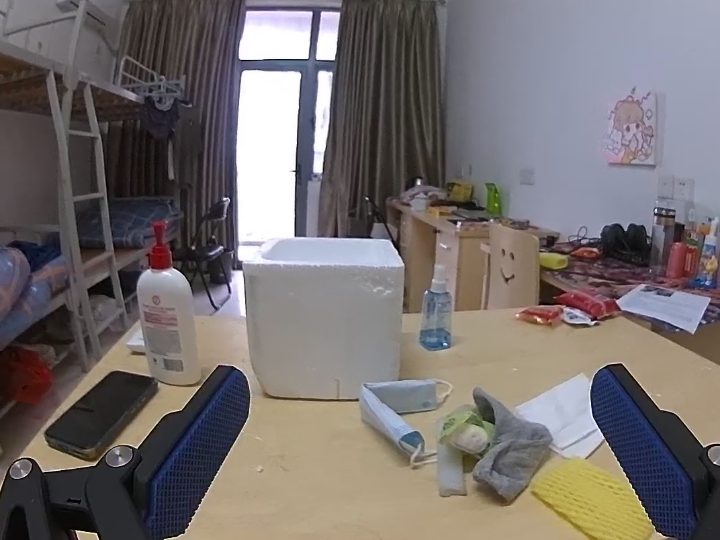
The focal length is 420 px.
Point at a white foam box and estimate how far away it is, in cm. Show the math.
Location: (324, 299)
Opposite edges: (247, 318), (401, 318)
Size in pixels = 401 - 247 = 154 px
Real size ≈ 16.8 cm
Depth = focal length × real size / size in pixels = 420 × 16.8 / 154 = 45.8 cm
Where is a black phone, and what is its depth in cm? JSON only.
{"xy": [88, 426], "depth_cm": 29.0}
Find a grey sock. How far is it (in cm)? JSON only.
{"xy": [518, 450], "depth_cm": 32.7}
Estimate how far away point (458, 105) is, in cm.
352.7
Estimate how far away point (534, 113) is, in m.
2.273
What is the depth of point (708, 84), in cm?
108.1
